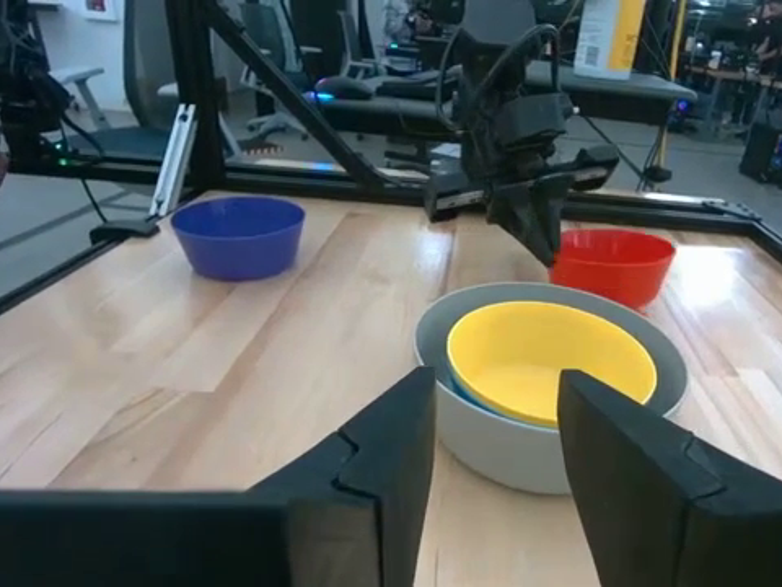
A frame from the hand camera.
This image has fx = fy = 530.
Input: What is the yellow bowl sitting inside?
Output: The yellow bowl is nested inside a larger grey bowl, with a blue one between them.
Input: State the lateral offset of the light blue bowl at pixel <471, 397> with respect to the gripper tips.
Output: Looks like 4 millimetres to the left.
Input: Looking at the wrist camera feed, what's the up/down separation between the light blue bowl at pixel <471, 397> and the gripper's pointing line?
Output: Roughly 87 millimetres down.
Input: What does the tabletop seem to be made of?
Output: The tabletop seems to be made of light-coloured wood.
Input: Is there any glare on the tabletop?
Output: Yes, there is a bright patch of reflected light on the right side of the tabletop.
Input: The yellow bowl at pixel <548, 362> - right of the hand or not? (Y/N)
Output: Y
